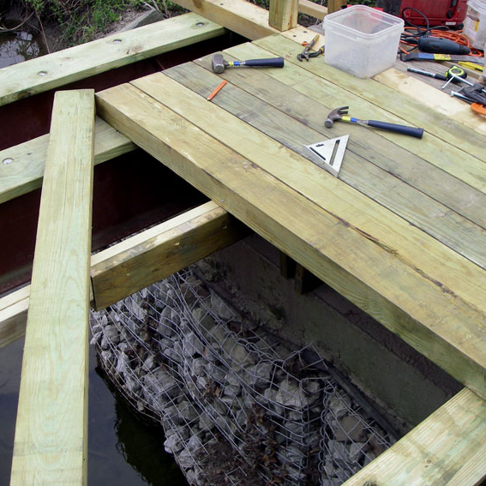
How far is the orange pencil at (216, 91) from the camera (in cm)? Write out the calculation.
Edge pixels: (225, 80), (207, 100)
Actual span across the line of sight ≈ 12.1 cm
Span in the image = √((225 − 207)² + (100 − 80)²) = 27 px
Focal length ≈ 600 px
Depth = focal length × actual span ÷ span in the image = 600 × 12.1 ÷ 27 = 268.9 cm
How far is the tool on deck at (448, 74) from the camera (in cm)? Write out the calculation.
Edge pixels: (407, 70), (466, 72)
Actual span across the line of sight ≈ 28.4 cm
Span in the image = √((466 − 407)² + (72 − 70)²) = 59 px
Depth = focal length × actual span ÷ span in the image = 600 × 28.4 ÷ 59 = 288.8 cm
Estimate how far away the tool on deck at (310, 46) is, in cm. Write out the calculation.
Edge pixels: (297, 58), (323, 45)
Actual span across the line of sight ≈ 14.9 cm
Span in the image = √((323 − 297)² + (58 − 45)²) = 29 px
Depth = focal length × actual span ÷ span in the image = 600 × 14.9 ÷ 29 = 308.3 cm
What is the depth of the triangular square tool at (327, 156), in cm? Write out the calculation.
Edge pixels: (305, 147), (346, 147)
Actual span across the line of sight ≈ 15.7 cm
Span in the image = 346 − 305 = 41 px
Depth = focal length × actual span ÷ span in the image = 600 × 15.7 ÷ 41 = 229.8 cm
